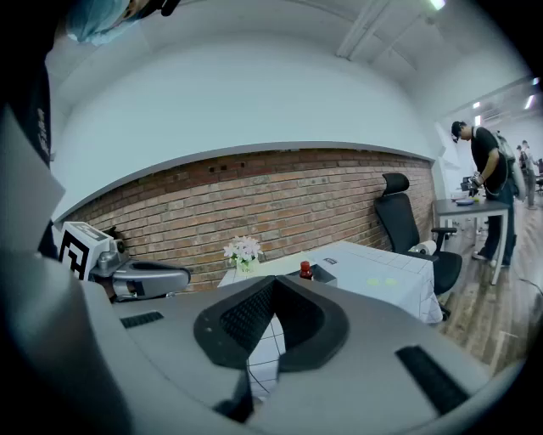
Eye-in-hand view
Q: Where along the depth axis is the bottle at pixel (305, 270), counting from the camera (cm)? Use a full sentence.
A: The image puts the bottle at pixel (305, 270) at a depth of 39.8 centimetres.
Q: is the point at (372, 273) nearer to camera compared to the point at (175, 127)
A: Yes
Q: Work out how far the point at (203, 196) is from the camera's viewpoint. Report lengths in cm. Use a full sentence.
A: The depth at the point at (203, 196) is 73.0 centimetres.
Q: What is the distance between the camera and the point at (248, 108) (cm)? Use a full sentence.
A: Looking through the camera, the point at (248, 108) is about 64.0 centimetres away.
